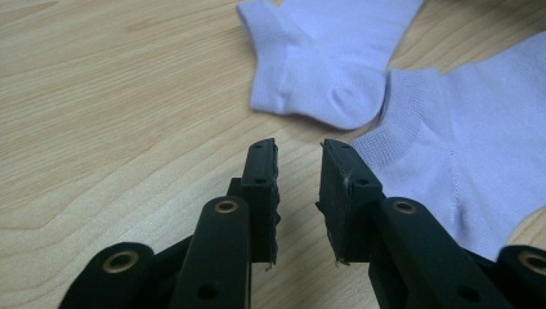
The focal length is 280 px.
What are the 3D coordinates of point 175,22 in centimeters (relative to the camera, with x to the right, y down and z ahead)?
(-6.4, -8.8, 18.4)

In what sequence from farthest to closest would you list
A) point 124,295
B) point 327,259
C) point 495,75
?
point 495,75, point 327,259, point 124,295

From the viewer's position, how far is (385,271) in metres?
0.066

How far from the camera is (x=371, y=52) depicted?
0.165 m

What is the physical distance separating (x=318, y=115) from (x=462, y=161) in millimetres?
73

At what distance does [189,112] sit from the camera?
151 millimetres

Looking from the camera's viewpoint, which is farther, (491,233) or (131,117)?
(131,117)

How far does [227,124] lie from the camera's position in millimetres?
147

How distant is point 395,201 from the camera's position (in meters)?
0.071

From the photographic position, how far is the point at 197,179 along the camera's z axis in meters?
0.132

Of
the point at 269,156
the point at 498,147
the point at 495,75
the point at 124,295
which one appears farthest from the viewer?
the point at 495,75

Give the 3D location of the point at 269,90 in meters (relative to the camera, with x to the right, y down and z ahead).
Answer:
(-0.001, -0.034, 0.148)

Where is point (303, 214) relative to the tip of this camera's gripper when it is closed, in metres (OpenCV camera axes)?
(0.003, 0.020, 0.012)

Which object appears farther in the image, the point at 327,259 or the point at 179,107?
the point at 179,107

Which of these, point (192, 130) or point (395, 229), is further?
point (192, 130)

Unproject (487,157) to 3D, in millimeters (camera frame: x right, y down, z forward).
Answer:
(105, 2, 134)

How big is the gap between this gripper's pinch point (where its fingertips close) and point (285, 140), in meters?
0.033

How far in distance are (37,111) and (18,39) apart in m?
0.066

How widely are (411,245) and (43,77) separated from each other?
0.671 ft

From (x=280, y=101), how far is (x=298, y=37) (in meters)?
0.034

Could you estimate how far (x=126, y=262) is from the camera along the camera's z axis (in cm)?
6.1

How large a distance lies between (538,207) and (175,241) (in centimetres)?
16.1

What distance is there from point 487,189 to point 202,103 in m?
0.146

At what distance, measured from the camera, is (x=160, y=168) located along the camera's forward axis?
13.5 centimetres

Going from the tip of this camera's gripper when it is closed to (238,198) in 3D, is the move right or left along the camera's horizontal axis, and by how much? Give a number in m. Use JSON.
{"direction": "left", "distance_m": 0.019}

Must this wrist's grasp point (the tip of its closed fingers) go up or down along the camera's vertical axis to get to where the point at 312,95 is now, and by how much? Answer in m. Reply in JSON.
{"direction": "up", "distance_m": 0.035}

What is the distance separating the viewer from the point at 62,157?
0.138m
